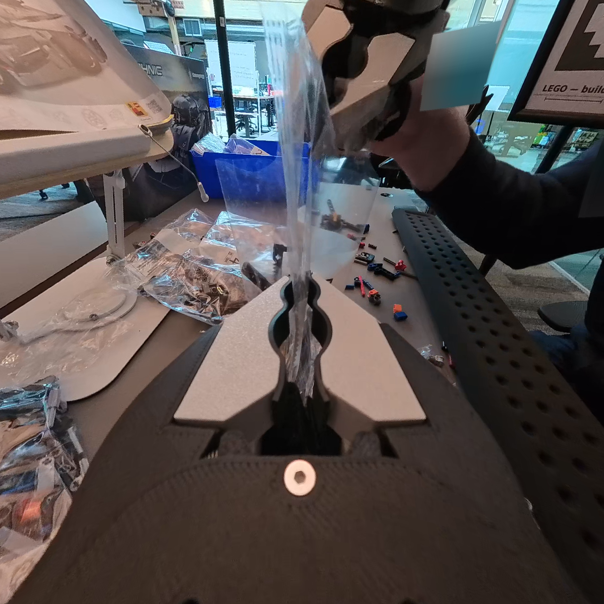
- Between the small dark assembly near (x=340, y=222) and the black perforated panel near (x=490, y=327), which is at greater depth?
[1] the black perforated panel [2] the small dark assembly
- 1
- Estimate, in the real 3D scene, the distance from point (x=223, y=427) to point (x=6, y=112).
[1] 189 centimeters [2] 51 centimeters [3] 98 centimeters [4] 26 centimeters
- 4
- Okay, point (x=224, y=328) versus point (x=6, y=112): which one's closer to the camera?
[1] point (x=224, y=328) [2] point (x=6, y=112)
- 1
